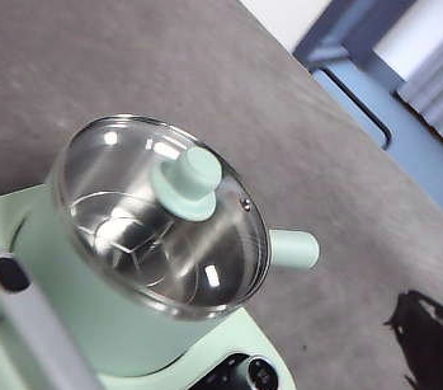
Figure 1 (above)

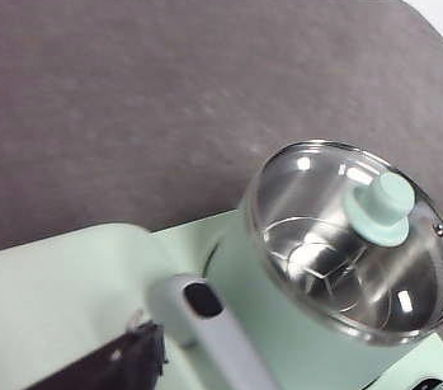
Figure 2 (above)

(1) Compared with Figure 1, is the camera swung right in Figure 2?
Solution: No
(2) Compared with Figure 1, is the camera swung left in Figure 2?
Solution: Yes
